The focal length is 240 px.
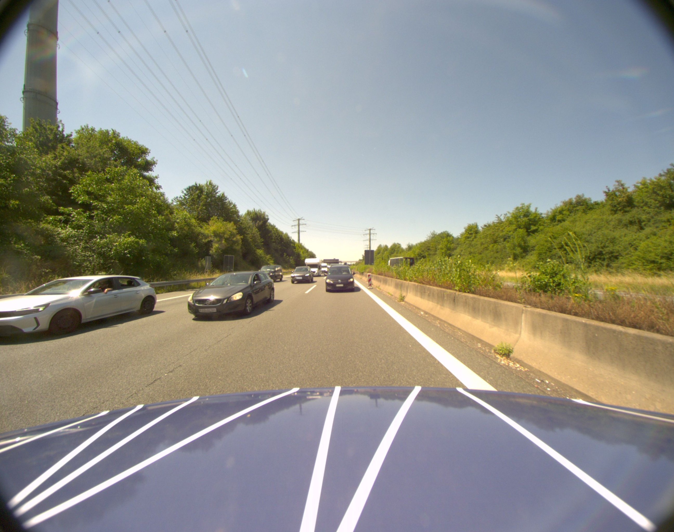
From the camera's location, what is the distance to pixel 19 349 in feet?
17.6

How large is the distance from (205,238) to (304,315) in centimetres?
3184

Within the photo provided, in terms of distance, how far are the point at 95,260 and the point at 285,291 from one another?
13.9 m

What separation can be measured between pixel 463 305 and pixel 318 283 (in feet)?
60.8

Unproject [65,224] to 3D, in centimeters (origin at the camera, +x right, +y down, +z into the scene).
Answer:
(-2308, -376, 2003)

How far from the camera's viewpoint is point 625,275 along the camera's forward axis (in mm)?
19515

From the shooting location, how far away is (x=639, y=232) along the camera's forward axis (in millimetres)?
21902

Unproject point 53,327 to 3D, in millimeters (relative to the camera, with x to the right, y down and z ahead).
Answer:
(-6872, 1425, 5707)

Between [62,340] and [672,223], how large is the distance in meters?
36.6

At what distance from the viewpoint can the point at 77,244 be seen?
18369 mm

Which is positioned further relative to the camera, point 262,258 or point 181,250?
point 262,258

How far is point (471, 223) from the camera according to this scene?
53836 mm

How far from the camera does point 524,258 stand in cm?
3319

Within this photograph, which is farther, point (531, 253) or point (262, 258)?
point (262, 258)

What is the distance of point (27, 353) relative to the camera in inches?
201

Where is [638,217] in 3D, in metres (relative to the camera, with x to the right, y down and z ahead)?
(28.00, -4.82, 22.06)

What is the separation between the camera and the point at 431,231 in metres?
73.1

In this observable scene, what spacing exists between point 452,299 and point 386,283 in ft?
27.1

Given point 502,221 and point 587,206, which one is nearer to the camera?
point 587,206

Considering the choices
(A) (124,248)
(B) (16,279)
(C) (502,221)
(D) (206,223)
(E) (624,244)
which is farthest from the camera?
(C) (502,221)

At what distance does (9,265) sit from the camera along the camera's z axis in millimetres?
12259

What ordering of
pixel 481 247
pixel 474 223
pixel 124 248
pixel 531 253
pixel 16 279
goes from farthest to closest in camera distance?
pixel 474 223 → pixel 481 247 → pixel 531 253 → pixel 124 248 → pixel 16 279

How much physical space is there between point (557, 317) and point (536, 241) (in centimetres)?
3738
